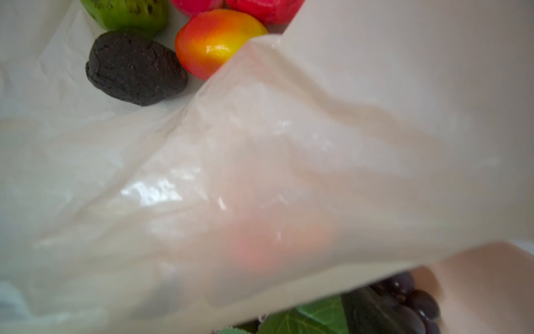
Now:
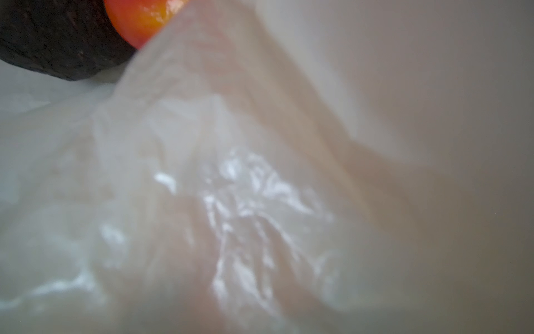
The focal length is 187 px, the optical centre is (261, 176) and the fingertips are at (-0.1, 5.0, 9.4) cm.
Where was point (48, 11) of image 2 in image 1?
[144, 63]
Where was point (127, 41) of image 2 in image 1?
[193, 75]
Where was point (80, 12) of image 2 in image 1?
[161, 63]
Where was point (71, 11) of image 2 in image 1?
[156, 62]
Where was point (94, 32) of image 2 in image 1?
[167, 74]
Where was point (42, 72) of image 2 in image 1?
[129, 101]
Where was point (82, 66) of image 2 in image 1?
[155, 95]
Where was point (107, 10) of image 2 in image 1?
[178, 60]
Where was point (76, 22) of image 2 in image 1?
[158, 69]
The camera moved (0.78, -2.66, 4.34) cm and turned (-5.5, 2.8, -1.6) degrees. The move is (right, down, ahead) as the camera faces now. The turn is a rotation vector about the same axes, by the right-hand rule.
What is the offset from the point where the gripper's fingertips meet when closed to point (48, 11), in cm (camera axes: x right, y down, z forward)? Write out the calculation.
Match in image 1: (144, 63)
Lens distortion: small
Corrected for the turn = (144, 63) rotated by (5.5, -2.8, 1.6) degrees = (126, 29)
Disparity in x = 126 - 48 = 78 px
Pixels from centre = 126 - 261 = -135 px
Depth = (focal length * move right - pixels from centre * move ahead) / disparity = (187 * 0.78 - (-135) * 4.34) / 78 = (145.86 - (-585.9)) / 78 = 731.76 / 78 = 9.4 cm
Right of the camera ~ -10.7 cm
Down from the camera ~ -7.8 cm
Offset = (right, down, depth) - fingertips = (-10.7, -7.8, 9.4) - (-0.1, 5.0, 9.4) = (-10.6, -12.8, 0.0) cm
Would closing now pinch that exact spot? no
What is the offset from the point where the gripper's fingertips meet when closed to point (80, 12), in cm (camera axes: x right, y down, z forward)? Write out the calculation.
Match in image 1: (161, 63)
Lens distortion: small
Corrected for the turn = (161, 63) rotated by (5.5, -2.8, 1.6) degrees = (145, 30)
Disparity in x = 145 - 80 = 65 px
Pixels from centre = 145 - 261 = -116 px
Depth = (focal length * move right - pixels from centre * move ahead) / disparity = (187 * 0.78 - (-116) * 4.34) / 65 = (145.86 - (-503.44)) / 65 = 649.3 / 65 = 10.0 cm
Right of the camera ~ -9.6 cm
Down from the camera ~ -8.2 cm
Offset = (right, down, depth) - fingertips = (-9.6, -8.2, 10.0) - (-0.1, 5.0, 9.4) = (-9.5, -13.2, 0.6) cm
Would closing now pinch that exact spot? no
